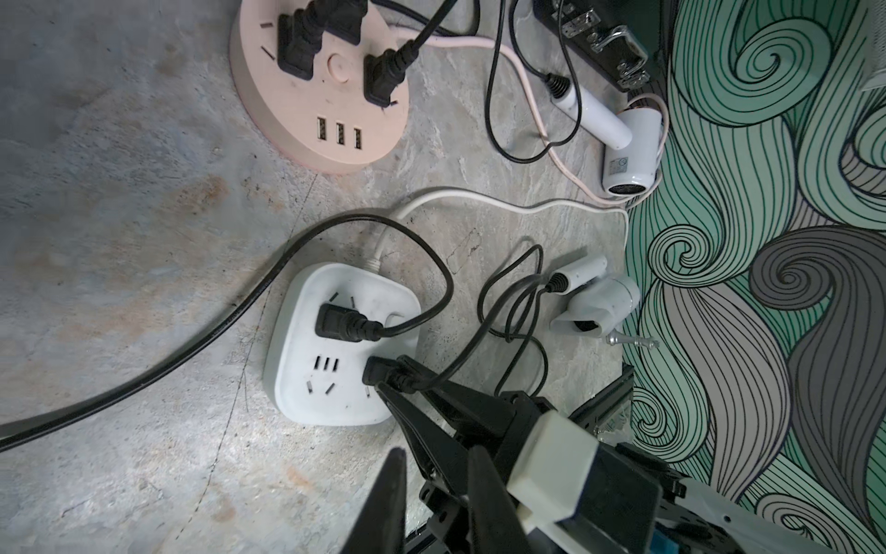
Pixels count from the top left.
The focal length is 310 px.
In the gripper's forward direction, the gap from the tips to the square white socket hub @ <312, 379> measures 0.086 m.
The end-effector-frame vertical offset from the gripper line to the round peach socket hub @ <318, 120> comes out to 0.085 m up.
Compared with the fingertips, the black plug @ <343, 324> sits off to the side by 0.057 m to the left.
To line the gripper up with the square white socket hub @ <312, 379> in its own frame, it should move 0.078 m to the left and 0.051 m down.
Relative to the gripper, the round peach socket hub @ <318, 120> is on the left.
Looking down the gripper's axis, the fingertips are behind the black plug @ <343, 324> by 0.096 m.
